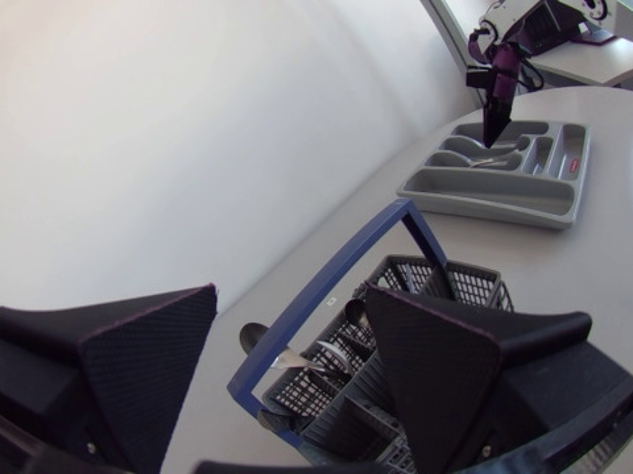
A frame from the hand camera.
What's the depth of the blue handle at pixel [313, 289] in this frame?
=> 8.1 in.
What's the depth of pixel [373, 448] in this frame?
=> 10.3 in.
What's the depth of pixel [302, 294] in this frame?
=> 8.1 in.
